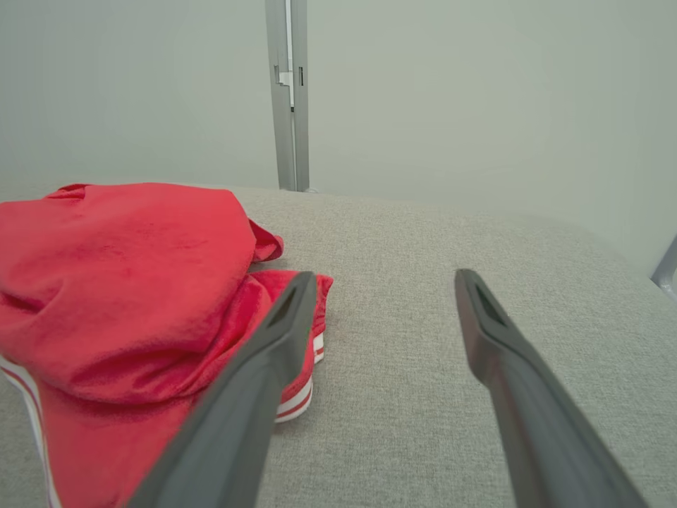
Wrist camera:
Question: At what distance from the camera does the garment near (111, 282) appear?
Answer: 18.7 centimeters, roughly.

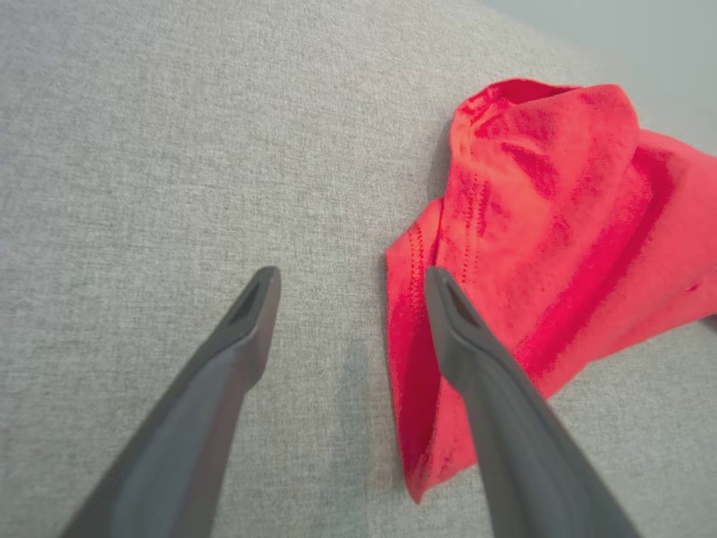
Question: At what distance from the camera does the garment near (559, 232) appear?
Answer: 17.3 centimeters, roughly.

